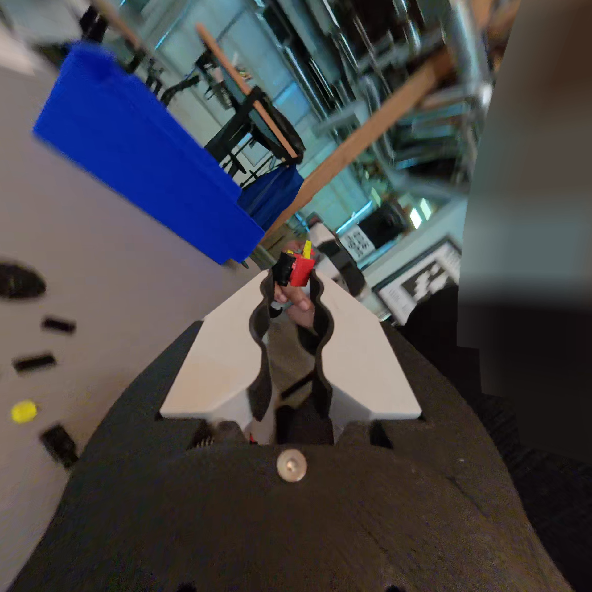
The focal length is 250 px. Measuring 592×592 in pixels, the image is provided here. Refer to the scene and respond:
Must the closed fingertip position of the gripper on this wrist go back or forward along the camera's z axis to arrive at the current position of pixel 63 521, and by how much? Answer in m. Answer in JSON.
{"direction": "back", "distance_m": 0.107}

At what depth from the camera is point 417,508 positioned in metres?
0.04

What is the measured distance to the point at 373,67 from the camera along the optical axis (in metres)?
3.23

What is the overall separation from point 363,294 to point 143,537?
221mm

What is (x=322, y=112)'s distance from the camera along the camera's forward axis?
4.99 meters

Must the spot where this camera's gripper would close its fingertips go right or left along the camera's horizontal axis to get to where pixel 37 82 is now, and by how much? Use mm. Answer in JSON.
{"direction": "left", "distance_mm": 363}

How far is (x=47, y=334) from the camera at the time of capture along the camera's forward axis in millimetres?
151

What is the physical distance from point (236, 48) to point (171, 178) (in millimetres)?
6655

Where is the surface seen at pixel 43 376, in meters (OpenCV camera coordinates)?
(-0.138, 0.044, 0.136)

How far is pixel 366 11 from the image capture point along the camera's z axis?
10.294 ft

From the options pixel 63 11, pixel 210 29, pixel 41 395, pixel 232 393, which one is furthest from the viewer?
pixel 210 29

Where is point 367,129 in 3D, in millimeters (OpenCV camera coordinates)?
(728, -1704, 2534)

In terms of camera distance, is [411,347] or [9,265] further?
[9,265]

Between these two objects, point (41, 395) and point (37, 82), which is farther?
point (37, 82)

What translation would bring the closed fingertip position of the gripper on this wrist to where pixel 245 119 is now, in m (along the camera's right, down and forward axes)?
(-0.289, -0.990, 1.260)

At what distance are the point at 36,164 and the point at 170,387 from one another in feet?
1.03

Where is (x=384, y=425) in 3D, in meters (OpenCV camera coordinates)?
(0.022, 0.032, 0.062)

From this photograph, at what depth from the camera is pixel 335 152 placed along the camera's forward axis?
2606 mm

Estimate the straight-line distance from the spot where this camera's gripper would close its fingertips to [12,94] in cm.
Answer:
41.4

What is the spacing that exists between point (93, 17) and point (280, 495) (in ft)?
14.76

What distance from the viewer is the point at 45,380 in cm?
13.6

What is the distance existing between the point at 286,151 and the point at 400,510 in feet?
5.69

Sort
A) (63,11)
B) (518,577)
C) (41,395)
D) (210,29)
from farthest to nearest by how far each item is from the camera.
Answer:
(210,29)
(63,11)
(41,395)
(518,577)

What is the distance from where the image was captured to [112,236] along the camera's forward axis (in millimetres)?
259

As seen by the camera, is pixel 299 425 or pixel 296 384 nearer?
pixel 299 425

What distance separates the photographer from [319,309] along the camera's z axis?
104 mm
